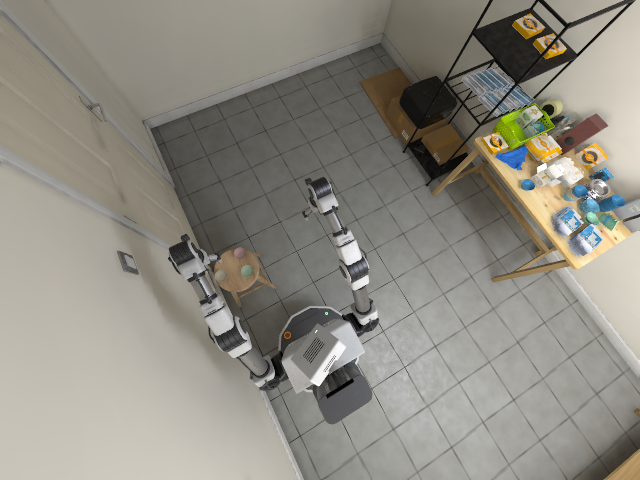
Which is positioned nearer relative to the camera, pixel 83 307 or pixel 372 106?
pixel 83 307

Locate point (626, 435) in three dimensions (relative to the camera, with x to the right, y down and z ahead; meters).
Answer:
(2.276, 1.452, 2.030)

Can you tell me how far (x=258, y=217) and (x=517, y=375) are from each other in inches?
95.33

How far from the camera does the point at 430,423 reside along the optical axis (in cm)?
198.8

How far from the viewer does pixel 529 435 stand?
6.554 ft

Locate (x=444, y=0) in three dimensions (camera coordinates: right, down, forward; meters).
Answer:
(0.998, -1.919, 2.190)

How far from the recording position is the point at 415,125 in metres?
2.436

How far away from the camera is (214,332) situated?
883 mm

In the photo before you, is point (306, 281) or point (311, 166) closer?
point (306, 281)

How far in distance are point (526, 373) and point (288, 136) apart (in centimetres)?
283.1

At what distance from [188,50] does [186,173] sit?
3.154 feet

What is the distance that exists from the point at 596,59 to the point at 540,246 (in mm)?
1291

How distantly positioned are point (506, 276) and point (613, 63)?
1.420 meters

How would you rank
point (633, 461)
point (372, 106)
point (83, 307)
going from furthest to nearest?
point (372, 106) → point (633, 461) → point (83, 307)

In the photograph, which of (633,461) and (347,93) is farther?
(347,93)

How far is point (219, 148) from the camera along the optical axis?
255.5cm

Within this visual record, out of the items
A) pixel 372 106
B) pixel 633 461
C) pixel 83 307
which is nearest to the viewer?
pixel 83 307

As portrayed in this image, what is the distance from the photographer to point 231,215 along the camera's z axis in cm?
237.1

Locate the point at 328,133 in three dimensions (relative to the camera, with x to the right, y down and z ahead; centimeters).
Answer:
(8.3, -103.8, 266.3)

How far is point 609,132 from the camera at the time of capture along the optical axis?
1650mm

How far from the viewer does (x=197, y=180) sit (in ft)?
8.037

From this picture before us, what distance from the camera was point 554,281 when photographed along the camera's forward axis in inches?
92.33

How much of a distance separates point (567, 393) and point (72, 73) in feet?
12.630
